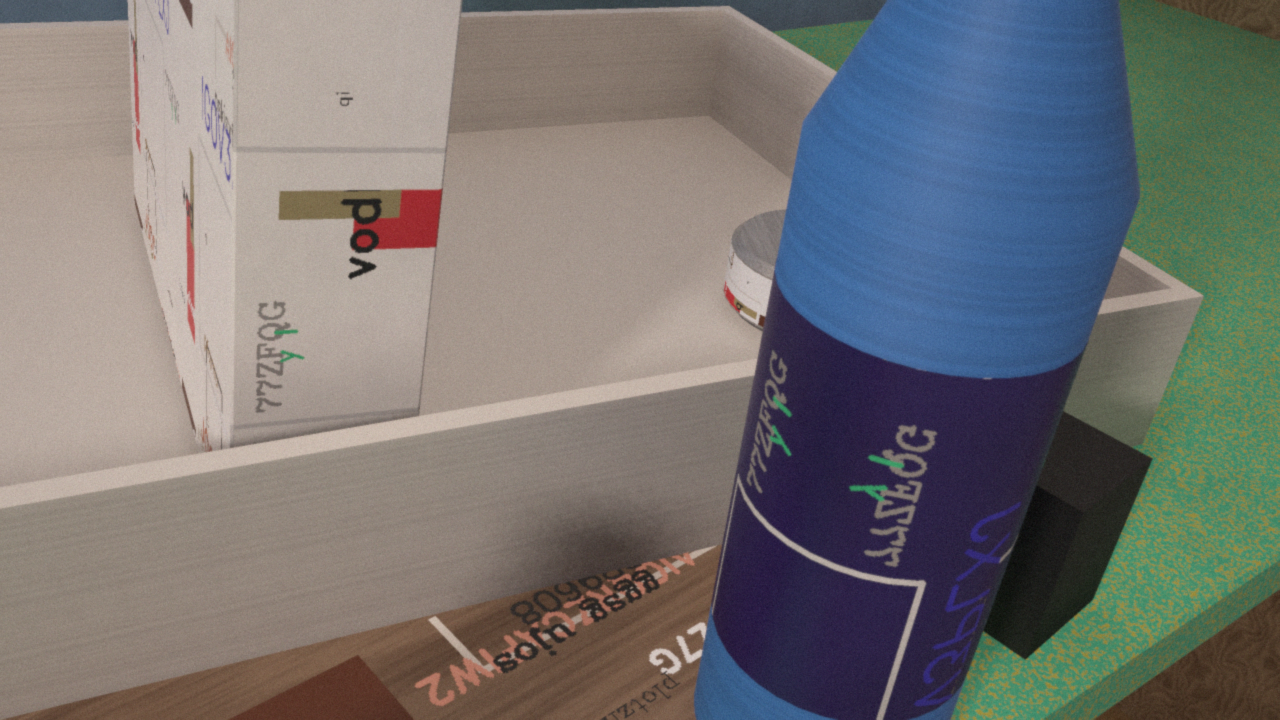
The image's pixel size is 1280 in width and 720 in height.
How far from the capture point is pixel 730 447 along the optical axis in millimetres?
402

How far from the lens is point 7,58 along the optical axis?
598 millimetres

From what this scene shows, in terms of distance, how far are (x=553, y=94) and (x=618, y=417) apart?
1.368 feet

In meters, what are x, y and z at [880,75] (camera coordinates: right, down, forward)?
(0.050, -0.059, 0.244)

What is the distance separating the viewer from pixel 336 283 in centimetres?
34.2

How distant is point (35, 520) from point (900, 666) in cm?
22.6

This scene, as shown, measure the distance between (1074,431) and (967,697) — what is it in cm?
9.7

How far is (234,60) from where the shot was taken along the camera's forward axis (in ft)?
0.976

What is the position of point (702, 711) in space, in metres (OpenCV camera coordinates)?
(0.019, 0.105, 0.350)

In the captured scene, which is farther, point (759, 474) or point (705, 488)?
point (705, 488)

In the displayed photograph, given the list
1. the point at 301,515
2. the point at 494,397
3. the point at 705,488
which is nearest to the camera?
the point at 301,515

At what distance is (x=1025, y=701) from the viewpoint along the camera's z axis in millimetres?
380

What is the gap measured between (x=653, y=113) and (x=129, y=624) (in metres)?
0.532

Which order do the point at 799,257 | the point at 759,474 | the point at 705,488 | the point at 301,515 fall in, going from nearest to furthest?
the point at 799,257 < the point at 759,474 < the point at 301,515 < the point at 705,488

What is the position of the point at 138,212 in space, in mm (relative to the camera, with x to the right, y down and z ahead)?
(-246, -72, 576)

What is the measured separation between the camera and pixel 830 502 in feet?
0.916

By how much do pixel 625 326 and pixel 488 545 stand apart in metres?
0.193

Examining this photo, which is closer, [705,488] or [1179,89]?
[705,488]

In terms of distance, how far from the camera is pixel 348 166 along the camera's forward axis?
32.5cm

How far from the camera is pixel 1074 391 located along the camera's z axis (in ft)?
1.553

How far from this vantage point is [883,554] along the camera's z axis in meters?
0.281

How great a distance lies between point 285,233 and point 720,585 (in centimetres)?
15.7

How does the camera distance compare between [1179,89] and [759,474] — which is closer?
[759,474]
